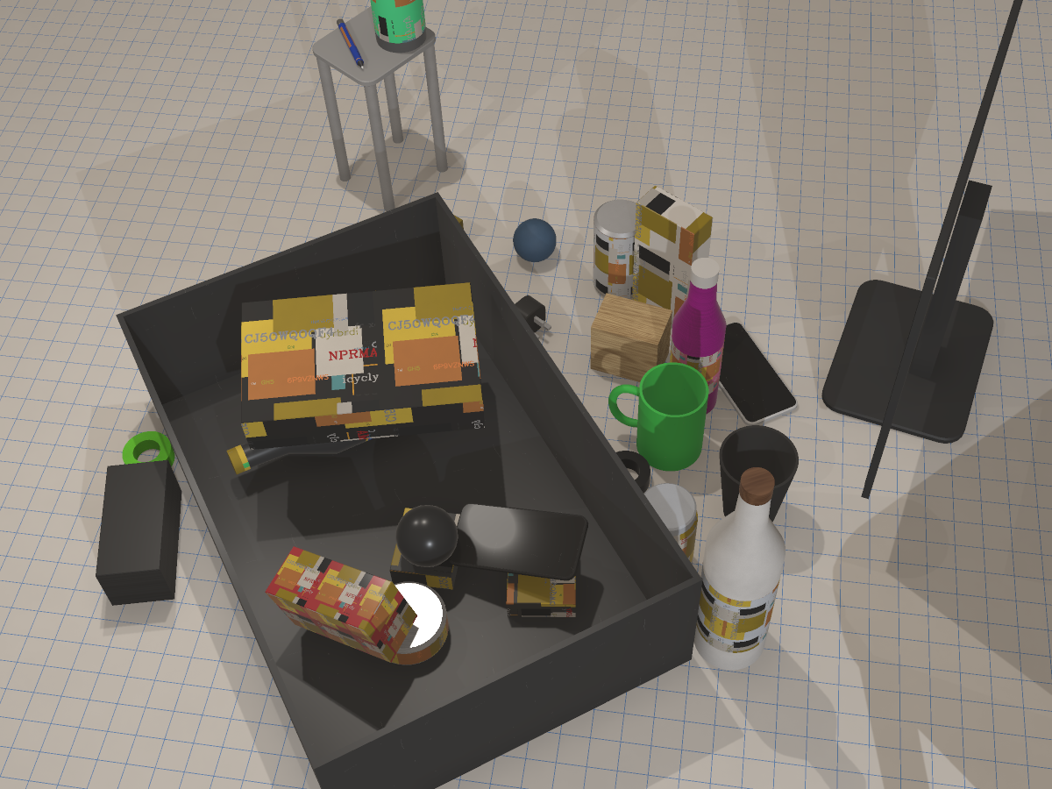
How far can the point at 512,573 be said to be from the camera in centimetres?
146.3

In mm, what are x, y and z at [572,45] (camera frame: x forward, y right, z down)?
(2048, 71, -527)

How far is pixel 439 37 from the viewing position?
81.49 inches

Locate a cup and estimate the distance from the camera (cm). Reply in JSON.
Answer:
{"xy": [757, 453], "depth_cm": 151.0}

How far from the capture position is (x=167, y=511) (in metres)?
1.505

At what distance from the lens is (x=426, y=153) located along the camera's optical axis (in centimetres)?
191.5

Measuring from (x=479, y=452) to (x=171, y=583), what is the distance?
377 millimetres

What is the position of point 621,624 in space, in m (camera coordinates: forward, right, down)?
(1.283, 0.091, 0.218)

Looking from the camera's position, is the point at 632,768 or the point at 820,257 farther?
the point at 820,257

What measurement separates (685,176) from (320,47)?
0.522m

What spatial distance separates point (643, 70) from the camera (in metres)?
2.007

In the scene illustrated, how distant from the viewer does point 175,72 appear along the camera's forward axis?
2041mm

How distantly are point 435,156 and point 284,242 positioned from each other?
0.253 meters

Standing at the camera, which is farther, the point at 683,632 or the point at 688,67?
the point at 688,67

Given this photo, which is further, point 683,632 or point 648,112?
point 648,112

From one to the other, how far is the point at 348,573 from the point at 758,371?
577 mm

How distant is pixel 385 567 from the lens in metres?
1.509

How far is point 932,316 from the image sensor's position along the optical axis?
5.085 ft
